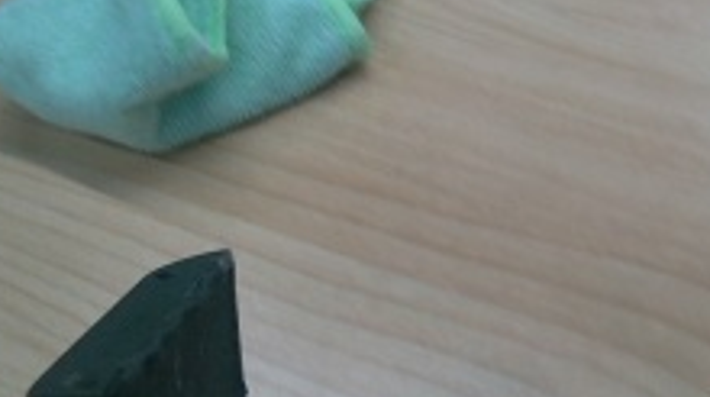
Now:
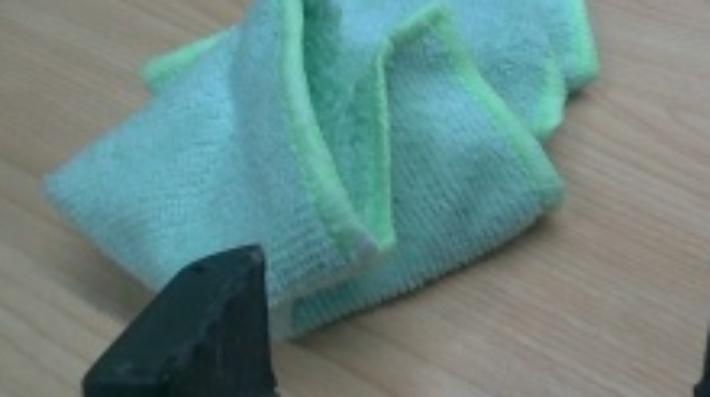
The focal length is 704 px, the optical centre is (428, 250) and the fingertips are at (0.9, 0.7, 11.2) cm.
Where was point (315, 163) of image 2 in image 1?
out of view
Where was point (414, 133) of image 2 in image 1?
out of view
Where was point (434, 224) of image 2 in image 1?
[267, 63]
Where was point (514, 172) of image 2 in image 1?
[327, 23]
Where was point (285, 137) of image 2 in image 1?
out of view
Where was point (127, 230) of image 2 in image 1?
[23, 70]
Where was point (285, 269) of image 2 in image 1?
[143, 69]
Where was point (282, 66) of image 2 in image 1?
out of view
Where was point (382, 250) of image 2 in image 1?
[215, 55]
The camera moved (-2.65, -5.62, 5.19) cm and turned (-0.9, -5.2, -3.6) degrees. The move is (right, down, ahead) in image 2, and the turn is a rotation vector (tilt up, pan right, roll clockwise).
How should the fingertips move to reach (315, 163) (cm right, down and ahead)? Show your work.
In image 1: out of view, so can't triangulate
Estimated depth ≈ 13.3 cm
Right of the camera = (x - centre x) × depth / focal length = (315 - 428) × 13.3 / 704 = -2.1 cm
Down from the camera = (y - centre y) × depth / focal length = (163 - 250) × 13.3 / 704 = -1.6 cm
Offset = (right, down, depth) - fingertips = (-2.1, -1.6, 13.3) - (0.9, 0.7, 11.2) = (-3.0, -2.3, 2.1) cm
Is that point where the fingertips would close? no
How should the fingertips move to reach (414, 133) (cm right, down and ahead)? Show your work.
In image 1: out of view, so can't triangulate
Estimated depth ≈ 16.7 cm
Right of the camera = (x - centre x) × depth / focal length = (414 - 428) × 16.7 / 704 = -0.3 cm
Down from the camera = (y - centre y) × depth / focal length = (133 - 250) × 16.7 / 704 = -2.8 cm
Offset = (right, down, depth) - fingertips = (-0.3, -2.8, 16.7) - (0.9, 0.7, 11.2) = (-1.2, -3.5, 5.5) cm
Is that point where the fingertips would close? no
